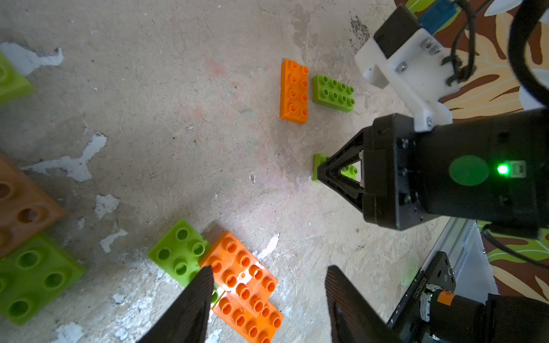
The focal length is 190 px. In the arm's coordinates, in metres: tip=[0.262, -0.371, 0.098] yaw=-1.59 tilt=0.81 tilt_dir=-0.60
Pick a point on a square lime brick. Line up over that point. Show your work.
Square lime brick: at (177, 252)
Where the gripper would land: (231, 251)
Gap right in the image ≈ -0.037 m
Gap up in the image ≈ 0.001 m
Image right, in the arm's axes = (cos(yaw), sin(yaw)) = (cos(-1.59), sin(-1.59)) = (-0.019, -1.000)
Image up, in the arm's axes = (-sin(yaw), cos(yaw)) = (1.000, -0.019)
Move = gap right * image right + gap up * image up = -0.037 * (-0.019, -1.000) + 0.001 * (1.000, -0.019) = (0.002, 0.037) m
Target = tip + move = (0.262, -0.371) + (0.002, 0.037) = (0.264, -0.334) m
Length of the move = sqrt(0.002^2 + 0.037^2) = 0.037 m
Lined up to begin with (within 0.02 m)? 0.037 >= 0.02, so no
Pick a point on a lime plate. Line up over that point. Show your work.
Lime plate: at (333, 92)
Where the gripper would land: (231, 251)
Gap right in the image ≈ 0.132 m
Gap up in the image ≈ 0.168 m
Image right, in the arm's axes = (cos(yaw), sin(yaw)) = (cos(-1.59), sin(-1.59)) = (-0.019, -1.000)
Image up, in the arm's axes = (-sin(yaw), cos(yaw)) = (1.000, -0.019)
Move = gap right * image right + gap up * image up = 0.132 * (-0.019, -1.000) + 0.168 * (1.000, -0.019) = (0.165, -0.135) m
Target = tip + move = (0.262, -0.371) + (0.165, -0.135) = (0.427, -0.506) m
Length of the move = sqrt(0.165^2 + (-0.135)^2) = 0.213 m
Lined up to begin with (within 0.02 m)? 0.213 >= 0.02, so no
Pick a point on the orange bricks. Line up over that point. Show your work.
Orange bricks: at (243, 276)
Where the gripper would land: (231, 251)
Gap right in the image ≈ 0.011 m
Gap up in the image ≈ -0.020 m
Image right, in the arm's axes = (cos(yaw), sin(yaw)) = (cos(-1.59), sin(-1.59)) = (-0.019, -1.000)
Image up, in the arm's axes = (-sin(yaw), cos(yaw)) = (1.000, -0.019)
Move = gap right * image right + gap up * image up = 0.011 * (-0.019, -1.000) + (-0.020) * (1.000, -0.019) = (-0.020, -0.011) m
Target = tip + move = (0.262, -0.371) + (-0.020, -0.011) = (0.242, -0.382) m
Length of the move = sqrt((-0.020)^2 + (-0.011)^2) = 0.023 m
Lined up to begin with (within 0.02 m)? 0.023 >= 0.02, so no
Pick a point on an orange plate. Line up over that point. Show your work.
Orange plate: at (293, 92)
Where the gripper would land: (231, 251)
Gap right in the image ≈ 0.066 m
Gap up in the image ≈ 0.147 m
Image right, in the arm's axes = (cos(yaw), sin(yaw)) = (cos(-1.59), sin(-1.59)) = (-0.019, -1.000)
Image up, in the arm's axes = (-sin(yaw), cos(yaw)) = (1.000, -0.019)
Move = gap right * image right + gap up * image up = 0.066 * (-0.019, -1.000) + 0.147 * (1.000, -0.019) = (0.146, -0.069) m
Target = tip + move = (0.262, -0.371) + (0.146, -0.069) = (0.408, -0.440) m
Length of the move = sqrt(0.146^2 + (-0.069)^2) = 0.161 m
Lined up to begin with (within 0.02 m)? 0.161 >= 0.02, so no
